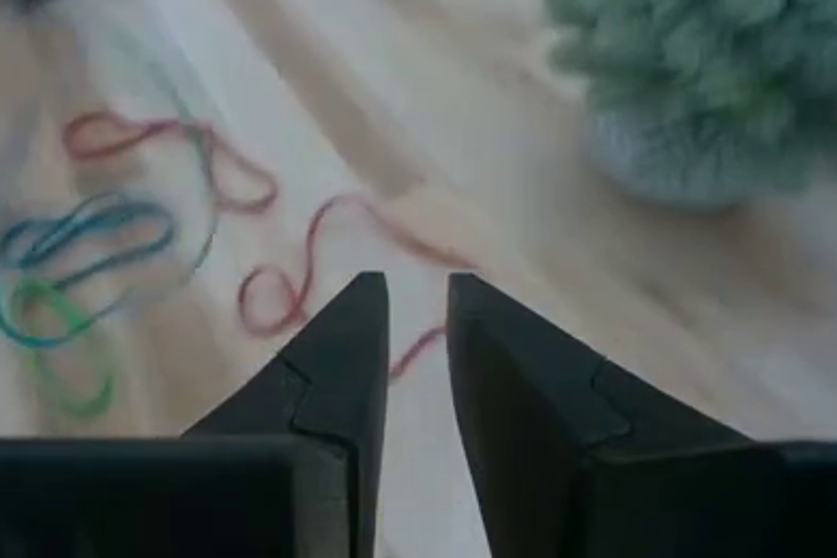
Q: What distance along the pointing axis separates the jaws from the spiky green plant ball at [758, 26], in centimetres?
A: 15.1cm
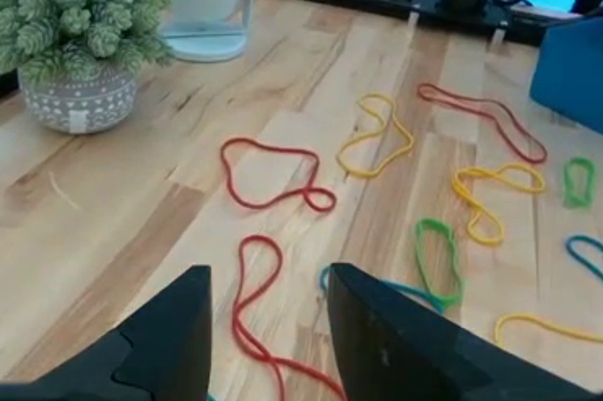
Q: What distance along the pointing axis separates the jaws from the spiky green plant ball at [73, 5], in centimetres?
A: 27.8cm
